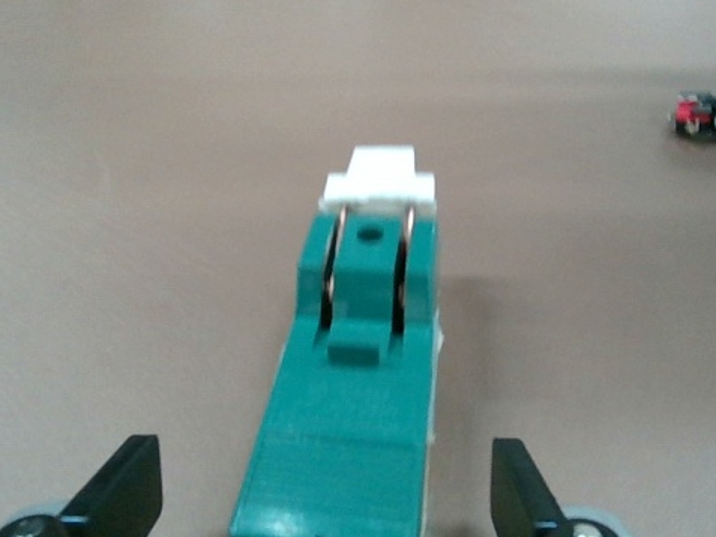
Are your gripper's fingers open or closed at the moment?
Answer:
My gripper's fingers are open, with a wide gap between them.
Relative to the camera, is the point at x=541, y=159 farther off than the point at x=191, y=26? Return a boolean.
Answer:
false
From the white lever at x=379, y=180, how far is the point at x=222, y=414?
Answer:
Estimated: 0.095 meters.
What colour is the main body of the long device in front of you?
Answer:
Its main body is teal green.
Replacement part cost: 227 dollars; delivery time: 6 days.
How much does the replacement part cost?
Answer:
The replacement part costs 227 dollars.
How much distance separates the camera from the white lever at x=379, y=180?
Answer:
0.204 meters.
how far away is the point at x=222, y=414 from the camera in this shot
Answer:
Roughly 0.190 meters.
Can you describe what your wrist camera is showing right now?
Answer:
I see a long device lying on a plain beige-brown surface, with two metal strips set into slots near its far end. The dark tips of my gripper show at the bottom left and bottom right. Another small object sits far off at the right edge of the view.
